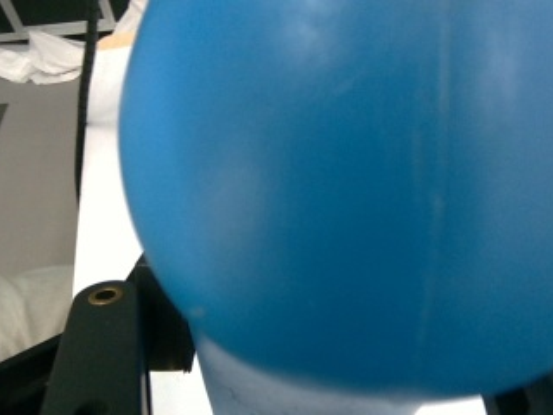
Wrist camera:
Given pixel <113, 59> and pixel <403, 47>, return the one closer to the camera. Of the two, pixel <113, 59> and pixel <403, 47>, the one nearest the camera is pixel <403, 47>.
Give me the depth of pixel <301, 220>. Pixel <301, 220> has a depth from the camera of 0.054 m.
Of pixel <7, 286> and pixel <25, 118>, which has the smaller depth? Of the two, pixel <7, 286> and pixel <25, 118>, the one nearest the camera is pixel <7, 286>.
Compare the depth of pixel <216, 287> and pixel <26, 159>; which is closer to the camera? Between pixel <216, 287> and pixel <26, 159>, the one closer to the camera is pixel <216, 287>.
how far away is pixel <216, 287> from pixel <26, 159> Taking depth into account, pixel <26, 159> and pixel <216, 287> are 1.532 m apart.
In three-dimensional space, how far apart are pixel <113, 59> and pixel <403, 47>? The straight-line distance between pixel <113, 59> and pixel <403, 47> is 0.571 m.
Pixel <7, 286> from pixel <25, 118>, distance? The Euclidean distance from pixel <7, 286> to pixel <25, 118> measures 1.305 m.
